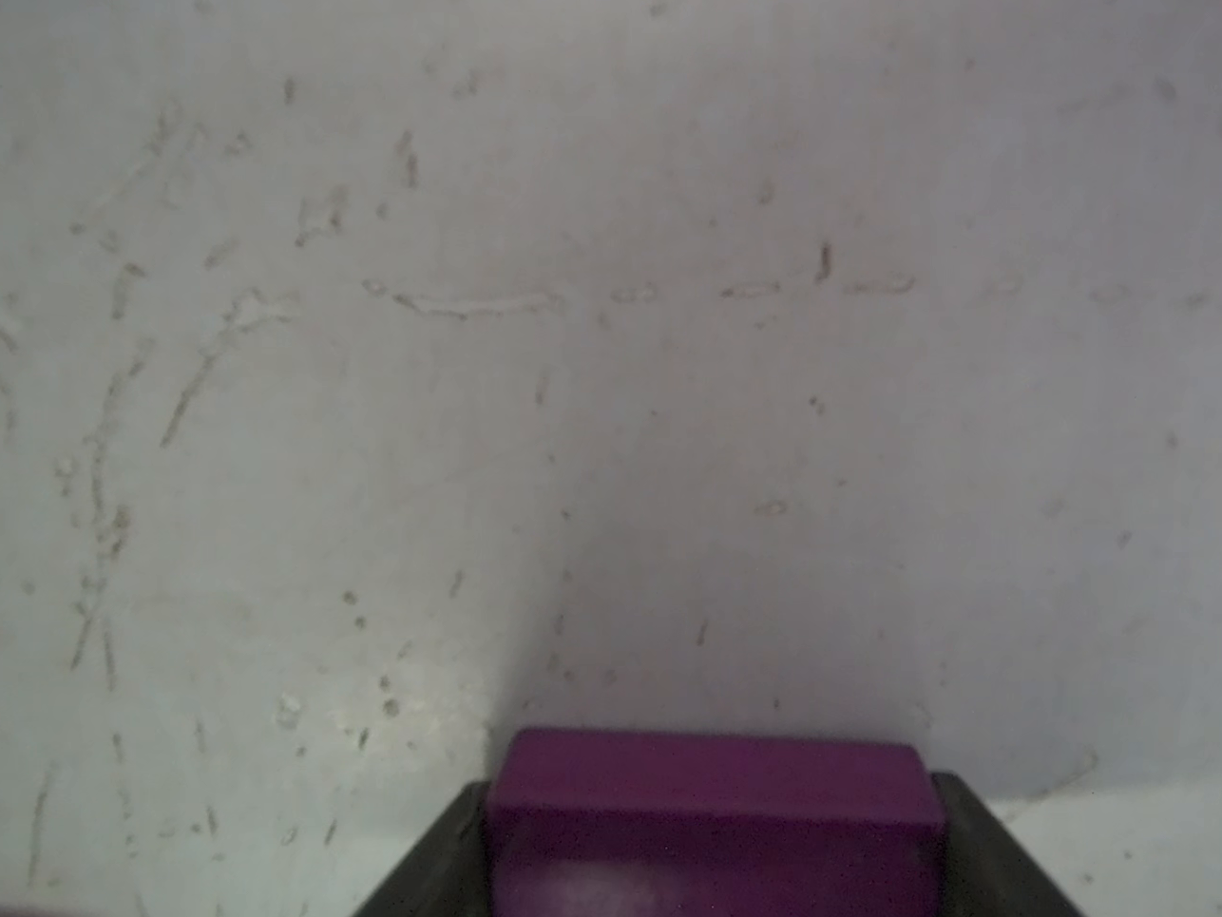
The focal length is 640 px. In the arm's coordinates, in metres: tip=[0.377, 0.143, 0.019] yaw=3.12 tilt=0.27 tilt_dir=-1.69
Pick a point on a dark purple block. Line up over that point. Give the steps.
Dark purple block: pixel (712, 860)
Spot straight below the gripper: (710, 814)
Offset right in the image ≈ 0.000 m
Offset up in the image ≈ 0.003 m
Image right, in the arm's axes = (cos(yaw), sin(yaw)) = (cos(3.12), sin(3.12)) = (-1.000, 0.022)
Image up, in the arm's axes = (-sin(yaw), cos(yaw)) = (-0.022, -1.000)
Move = offset right × image right + offset up × image up = 0.000 × (-1.000, 0.022) + 0.003 × (-0.022, -1.000) = (0.000, -0.003) m
Target = tip + move = (0.377, 0.143) + (0.000, -0.003) = (0.377, 0.140) m
Length of the move = √(0.000² + (-0.003)²) = 0.003 m
Lined up before the move (within 0.02 m)? 0.003 < 0.02, so yes
